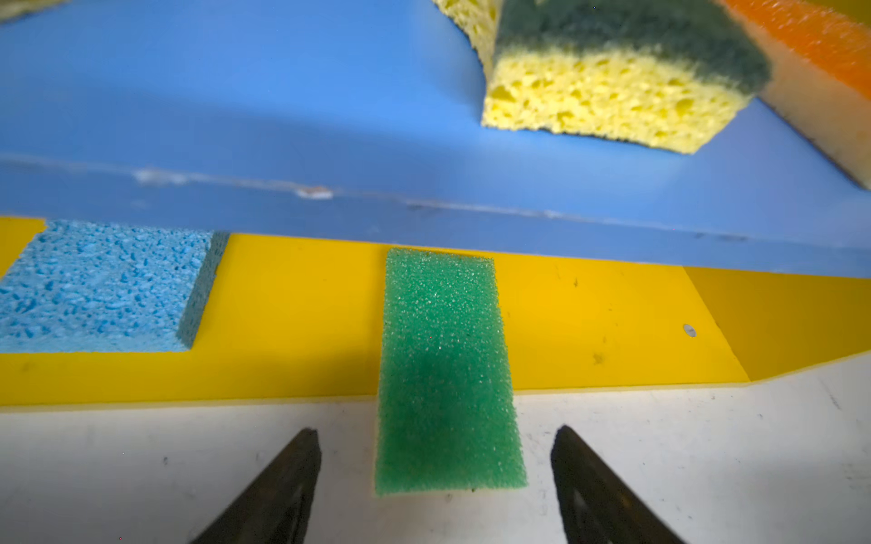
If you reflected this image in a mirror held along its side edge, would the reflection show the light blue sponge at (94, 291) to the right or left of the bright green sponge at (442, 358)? right
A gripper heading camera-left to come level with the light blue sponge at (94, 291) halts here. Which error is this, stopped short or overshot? stopped short
